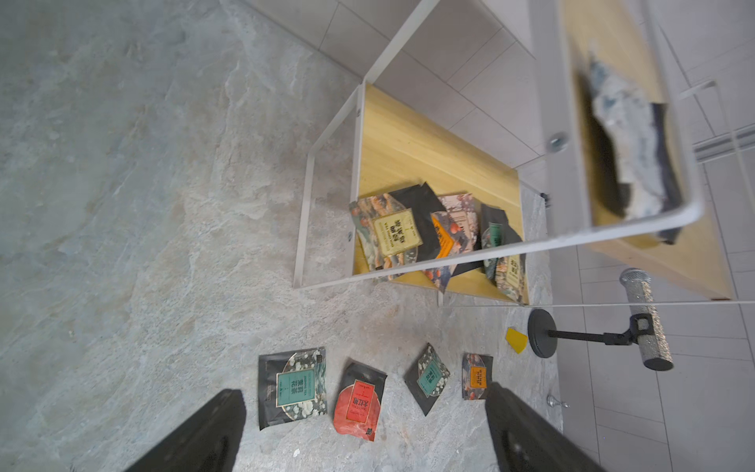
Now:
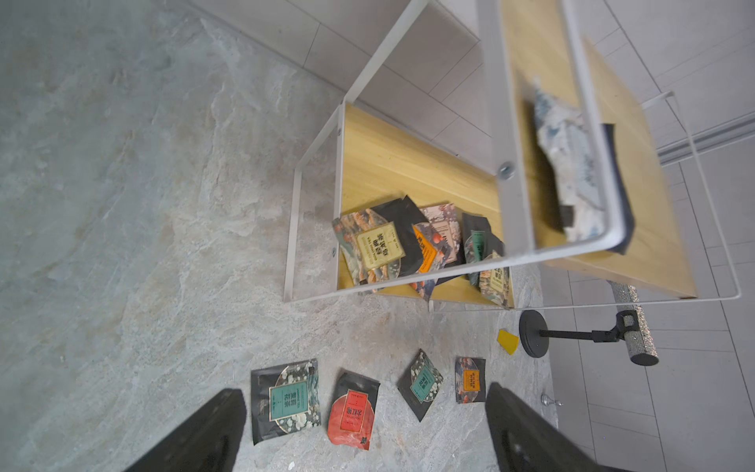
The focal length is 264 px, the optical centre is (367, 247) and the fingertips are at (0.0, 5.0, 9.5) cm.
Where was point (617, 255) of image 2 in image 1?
[663, 244]
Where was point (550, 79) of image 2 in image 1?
[603, 49]
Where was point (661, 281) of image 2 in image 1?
[700, 278]
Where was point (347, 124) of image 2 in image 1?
[366, 104]
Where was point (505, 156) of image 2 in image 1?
[558, 127]
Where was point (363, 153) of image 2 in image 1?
[382, 136]
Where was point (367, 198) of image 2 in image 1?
[385, 183]
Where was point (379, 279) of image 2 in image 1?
[395, 266]
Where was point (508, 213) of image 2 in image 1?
[560, 189]
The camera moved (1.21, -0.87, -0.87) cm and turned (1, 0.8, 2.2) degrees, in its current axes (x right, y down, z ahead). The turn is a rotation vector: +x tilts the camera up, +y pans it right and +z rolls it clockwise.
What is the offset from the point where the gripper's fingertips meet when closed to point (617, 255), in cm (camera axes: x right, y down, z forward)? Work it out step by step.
Same point in image 1: (663, 244)
Lens distortion: small
With the camera's turn undone = (663, 244) rotated by (-1, -0.8, -2.2) degrees = (654, 238)
Parallax in x = 654 - 617 = 37 px
Pixels from centre = 654 - 367 = 287 px
Depth = (focal length * move right - pixels from centre * move ahead) / parallax = (264 * 1.21 - 287 * (-0.87)) / 37 = (319.44 - (-249.69)) / 37 = 569.13 / 37 = 15.4 cm
Right of the camera = (x - centre x) * depth / focal length = (617 - 367) * 15.4 / 264 = 14.6 cm
Down from the camera = (y - centre y) * depth / focal length = (255 - 247) * 15.4 / 264 = 0.5 cm
From the fingertips = (right, down, depth) - fingertips = (14.6, 0.5, 15.4) - (0.0, 5.0, 9.5) = (14.6, -4.5, 5.9) cm
Between the fingers? no
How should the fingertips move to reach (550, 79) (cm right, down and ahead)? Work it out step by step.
Same point in image 1: (603, 49)
Lens distortion: small
With the camera's turn undone = (603, 49) rotated by (-1, -0.8, -2.2) degrees = (586, 50)
Parallax in x = 586 - 550 = 36 px
Pixels from centre = 586 - 367 = 219 px
Depth = (focal length * move right - pixels from centre * move ahead) / parallax = (264 * 1.21 - 219 * (-0.87)) / 36 = (319.44 - (-190.53)) / 36 = 509.97 / 36 = 14.2 cm
Right of the camera ~ 9.9 cm
Down from the camera ~ -8.5 cm
From the fingertips = (right, down, depth) - fingertips = (9.9, -8.5, 14.2) - (0.0, 5.0, 9.5) = (9.9, -13.5, 4.7) cm
Between the fingers? no
